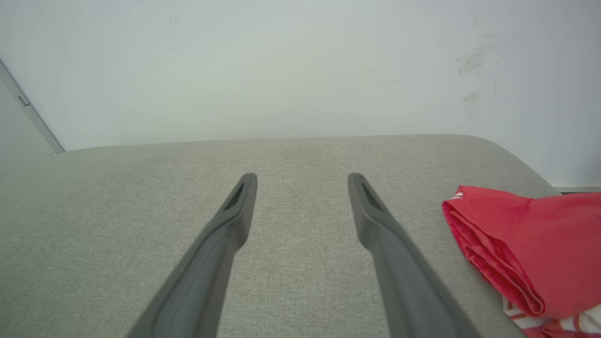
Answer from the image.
Q: what's the gap in depth from the point at (157, 169) to the point at (186, 79)
A: 0.22 m, approximately.
Q: Nearer to camera: the point at (354, 301), or the point at (117, 32)?
A: I'd say the point at (354, 301).
Q: what is distance of the point at (305, 115) to the camera
A: About 0.66 m from the camera.
Q: Say whether the point at (396, 180) sits closer to the lens than the point at (301, 132) does.
A: Yes.
